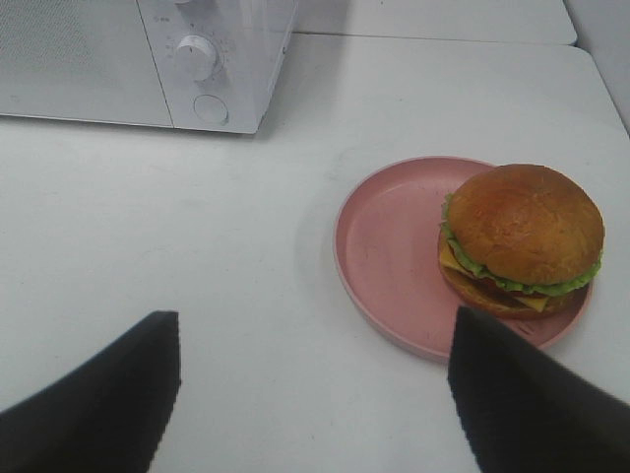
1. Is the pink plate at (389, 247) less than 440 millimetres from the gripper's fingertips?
yep
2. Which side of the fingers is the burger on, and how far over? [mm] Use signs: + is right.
+146
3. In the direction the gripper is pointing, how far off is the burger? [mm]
206
